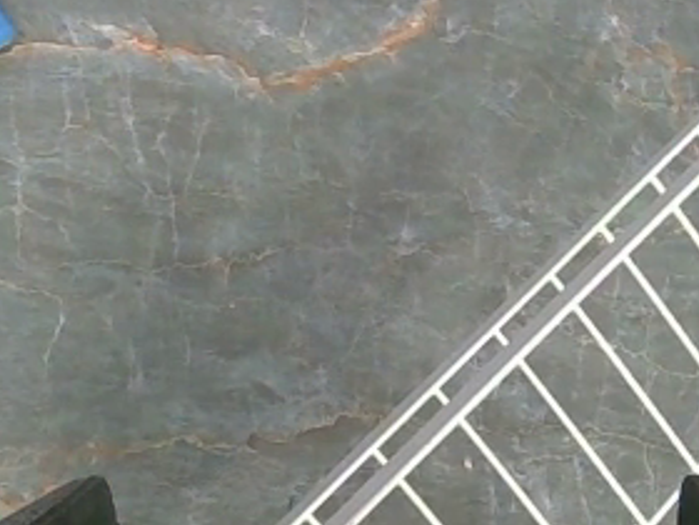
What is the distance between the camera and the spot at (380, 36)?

Estimated at 35.1 centimetres.

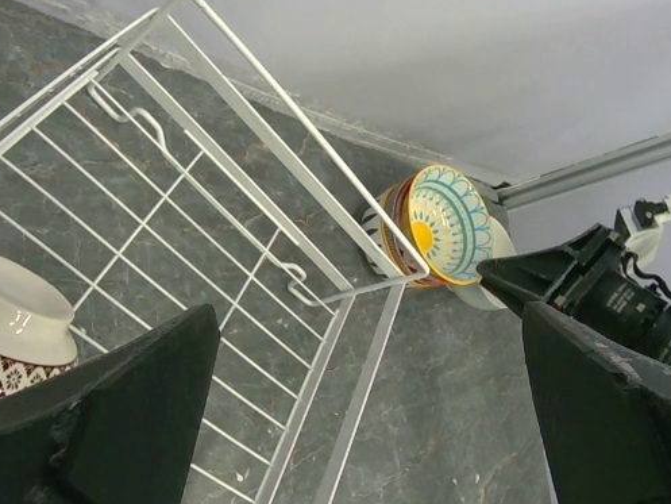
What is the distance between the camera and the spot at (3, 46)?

Estimated at 36.1 centimetres.

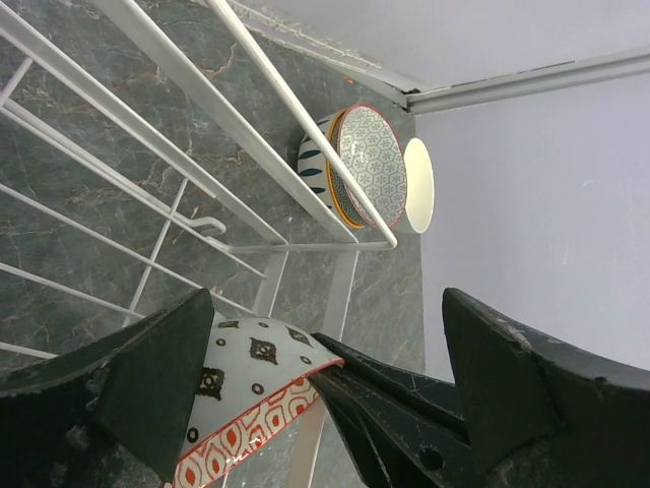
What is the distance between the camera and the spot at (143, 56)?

Estimated at 24.5 centimetres.

